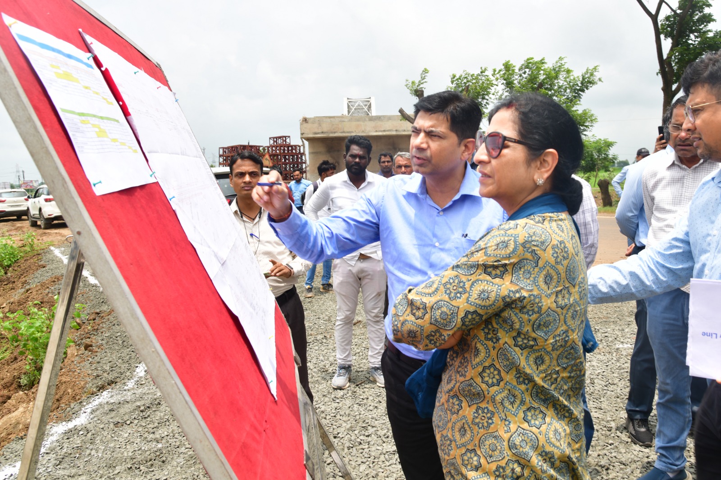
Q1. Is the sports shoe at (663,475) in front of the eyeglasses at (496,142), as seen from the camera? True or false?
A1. false

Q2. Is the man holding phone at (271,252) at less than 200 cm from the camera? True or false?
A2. false

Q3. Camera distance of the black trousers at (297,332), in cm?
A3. Looks like 277.2 cm.

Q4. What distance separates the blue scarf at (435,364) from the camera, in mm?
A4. I'd say 1487 mm.

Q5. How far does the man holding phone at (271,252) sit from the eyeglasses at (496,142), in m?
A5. approx 1.552 m

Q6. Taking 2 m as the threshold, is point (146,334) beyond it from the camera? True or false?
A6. false

